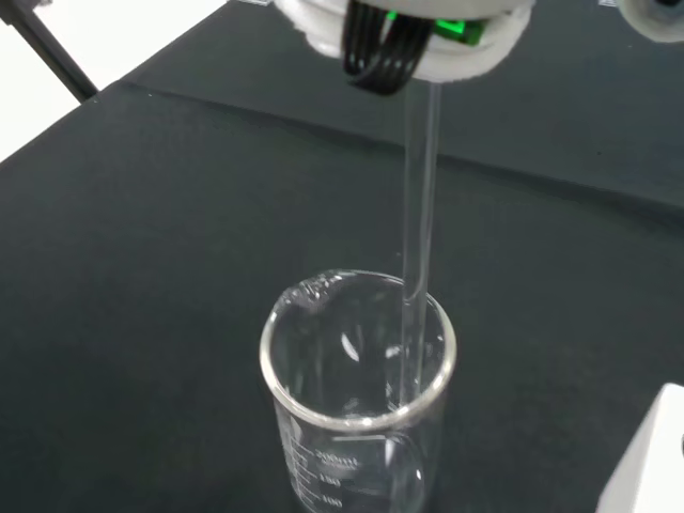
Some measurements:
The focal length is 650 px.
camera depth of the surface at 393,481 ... 24 cm.
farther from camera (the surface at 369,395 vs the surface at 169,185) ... The surface at 169,185.
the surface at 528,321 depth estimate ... 35 cm.
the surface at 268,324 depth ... 23 cm.
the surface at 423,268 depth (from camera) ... 38 cm.
